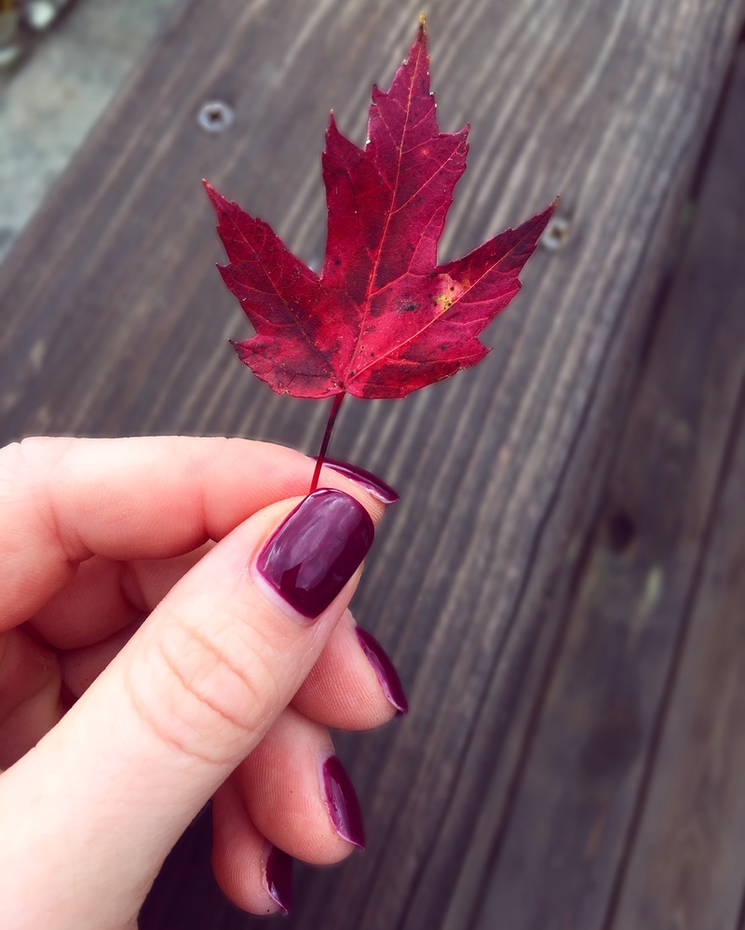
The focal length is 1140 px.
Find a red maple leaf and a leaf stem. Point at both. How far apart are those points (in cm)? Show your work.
Red maple leaf: at (375, 262), depth ≈ 15.6 cm
Leaf stem: at (326, 438), depth ≈ 15.8 cm
Gap in the image plane ≈ 2.5 cm
Depth gap = 15.8 - 15.6 = 0.2 cm
Straight-line distance = sqrt(gap in the image plane^2 + depth gap^2) = sqrt(2.5^2 + 0.2^2) = 2.5 cm
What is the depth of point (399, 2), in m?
0.228
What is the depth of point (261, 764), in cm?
19.7
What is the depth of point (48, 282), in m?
0.215
